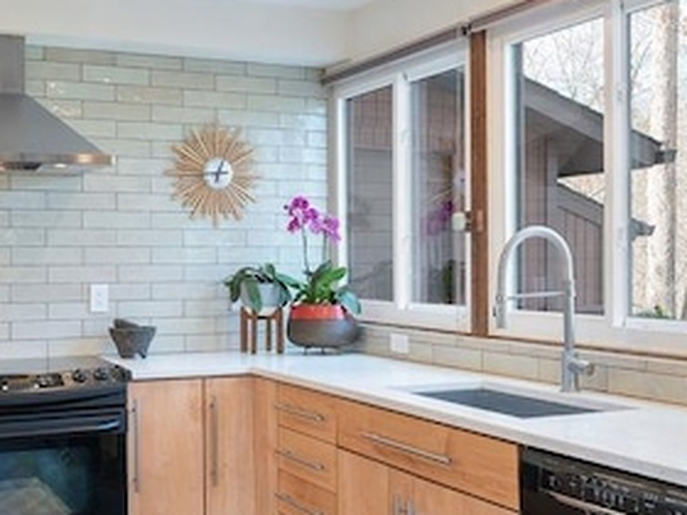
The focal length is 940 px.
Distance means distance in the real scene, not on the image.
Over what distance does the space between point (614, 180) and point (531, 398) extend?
0.71m

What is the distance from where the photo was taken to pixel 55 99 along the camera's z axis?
3.80 metres

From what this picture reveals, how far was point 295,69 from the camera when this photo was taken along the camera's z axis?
435 centimetres

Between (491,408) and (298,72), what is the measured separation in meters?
2.02

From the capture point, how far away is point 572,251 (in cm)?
317

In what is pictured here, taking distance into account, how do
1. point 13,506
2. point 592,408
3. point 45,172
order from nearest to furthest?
point 592,408 → point 13,506 → point 45,172

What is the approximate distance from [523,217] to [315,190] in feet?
4.22

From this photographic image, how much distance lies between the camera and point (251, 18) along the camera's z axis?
400cm

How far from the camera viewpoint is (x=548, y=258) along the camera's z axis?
10.9 ft

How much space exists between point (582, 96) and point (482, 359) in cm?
94

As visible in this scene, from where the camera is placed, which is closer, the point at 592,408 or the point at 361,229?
the point at 592,408

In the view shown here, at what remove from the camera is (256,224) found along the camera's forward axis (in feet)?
13.9

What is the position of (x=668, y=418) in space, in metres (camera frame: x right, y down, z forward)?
(0.80, 0.40, 2.44)

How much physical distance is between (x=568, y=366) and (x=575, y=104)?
89cm

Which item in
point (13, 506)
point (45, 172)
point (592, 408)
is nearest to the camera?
point (592, 408)

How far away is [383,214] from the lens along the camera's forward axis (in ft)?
13.8

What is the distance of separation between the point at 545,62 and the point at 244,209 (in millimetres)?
1519

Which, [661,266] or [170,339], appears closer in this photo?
[661,266]

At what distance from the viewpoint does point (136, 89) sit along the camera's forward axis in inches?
156

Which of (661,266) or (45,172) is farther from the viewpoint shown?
(45,172)

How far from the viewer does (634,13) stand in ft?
9.68

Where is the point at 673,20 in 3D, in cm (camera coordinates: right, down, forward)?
(93, -68, 283)

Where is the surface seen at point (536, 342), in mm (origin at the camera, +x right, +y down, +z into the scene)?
(624, 280, 3184)
